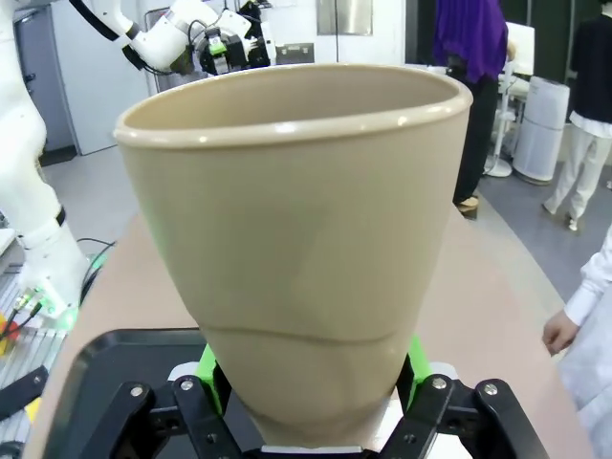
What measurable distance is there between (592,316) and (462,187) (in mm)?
1722

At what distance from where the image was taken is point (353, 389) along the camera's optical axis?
9.2 centimetres

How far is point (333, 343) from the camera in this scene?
7.6 cm

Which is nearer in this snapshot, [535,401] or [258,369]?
[258,369]

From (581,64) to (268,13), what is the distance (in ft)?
9.665

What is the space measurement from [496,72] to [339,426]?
196.6 centimetres

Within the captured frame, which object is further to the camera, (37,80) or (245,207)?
(37,80)

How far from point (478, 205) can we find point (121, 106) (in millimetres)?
3646

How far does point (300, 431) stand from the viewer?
108 millimetres

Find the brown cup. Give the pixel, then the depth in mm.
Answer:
(297, 240), 57 mm

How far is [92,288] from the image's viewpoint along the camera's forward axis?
1.422 ft

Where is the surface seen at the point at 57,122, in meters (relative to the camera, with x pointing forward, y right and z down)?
(3.255, -3.093, -1.414)

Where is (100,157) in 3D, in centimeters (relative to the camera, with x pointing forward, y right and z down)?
(326.9, -232.7, -90.1)

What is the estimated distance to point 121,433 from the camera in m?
0.071

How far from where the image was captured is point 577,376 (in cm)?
40.5

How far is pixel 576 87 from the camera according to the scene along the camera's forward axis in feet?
5.188

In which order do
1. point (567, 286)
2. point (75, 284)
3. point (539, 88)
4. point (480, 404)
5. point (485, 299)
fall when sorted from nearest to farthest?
point (480, 404)
point (485, 299)
point (75, 284)
point (567, 286)
point (539, 88)

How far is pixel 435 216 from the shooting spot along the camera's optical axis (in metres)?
0.066
